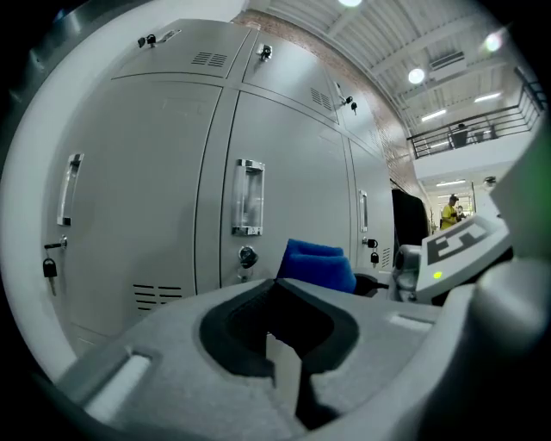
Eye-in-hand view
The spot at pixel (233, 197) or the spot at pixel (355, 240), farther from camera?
The spot at pixel (355, 240)
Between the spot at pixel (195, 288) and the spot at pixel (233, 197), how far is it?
0.128 meters
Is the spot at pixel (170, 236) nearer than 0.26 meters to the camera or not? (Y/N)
Y
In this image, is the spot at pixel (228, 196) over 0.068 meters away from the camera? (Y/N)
Y
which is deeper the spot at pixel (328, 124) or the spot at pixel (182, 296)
The spot at pixel (328, 124)
